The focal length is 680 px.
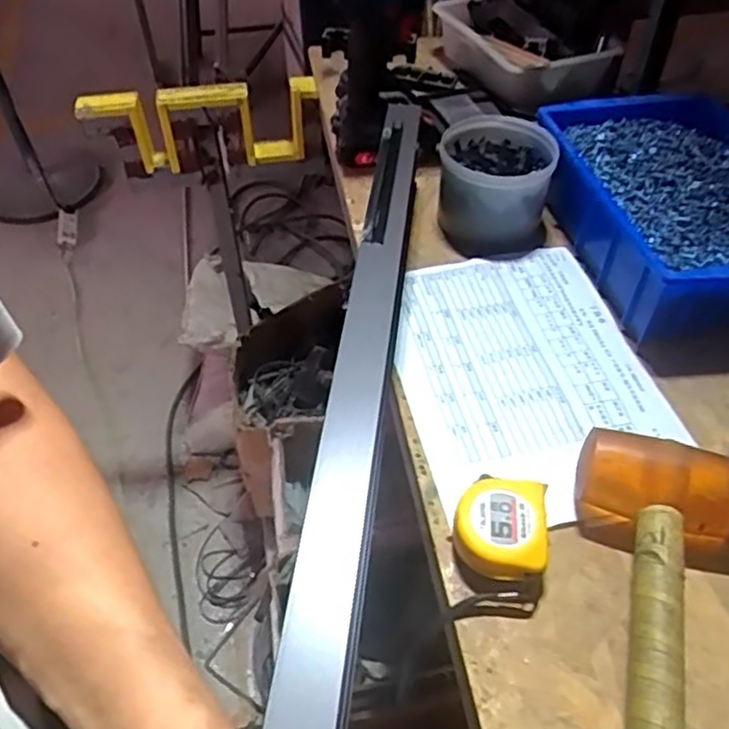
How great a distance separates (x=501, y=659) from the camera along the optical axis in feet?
1.413

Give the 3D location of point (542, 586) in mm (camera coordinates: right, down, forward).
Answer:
(120, 149, 458)

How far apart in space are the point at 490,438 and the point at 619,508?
0.111 m

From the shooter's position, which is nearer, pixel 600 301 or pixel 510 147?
pixel 600 301

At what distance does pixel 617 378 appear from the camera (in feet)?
1.900

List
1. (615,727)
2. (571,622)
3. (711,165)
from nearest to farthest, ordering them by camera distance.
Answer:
(615,727), (571,622), (711,165)

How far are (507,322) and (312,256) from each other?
63.57 inches

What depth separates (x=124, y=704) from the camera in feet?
0.901

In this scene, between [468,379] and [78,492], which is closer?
[78,492]

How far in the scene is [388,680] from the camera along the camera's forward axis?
97.6cm

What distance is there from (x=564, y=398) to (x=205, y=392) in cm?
121.4

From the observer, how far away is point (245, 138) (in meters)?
1.038

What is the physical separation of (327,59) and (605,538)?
836 millimetres

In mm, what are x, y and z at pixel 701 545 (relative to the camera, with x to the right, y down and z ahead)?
(236, 126, 475)

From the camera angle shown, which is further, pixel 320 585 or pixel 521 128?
pixel 521 128

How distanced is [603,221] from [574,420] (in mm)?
211

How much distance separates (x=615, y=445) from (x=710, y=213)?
310 millimetres

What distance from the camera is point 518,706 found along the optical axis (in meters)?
0.414

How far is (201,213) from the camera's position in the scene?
2.133m

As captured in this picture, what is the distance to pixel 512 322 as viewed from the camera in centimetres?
63.0

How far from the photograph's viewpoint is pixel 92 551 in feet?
1.003

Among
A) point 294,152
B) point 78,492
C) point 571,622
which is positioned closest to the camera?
point 78,492

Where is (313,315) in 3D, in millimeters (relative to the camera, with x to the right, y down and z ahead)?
(-100, -97, 1338)
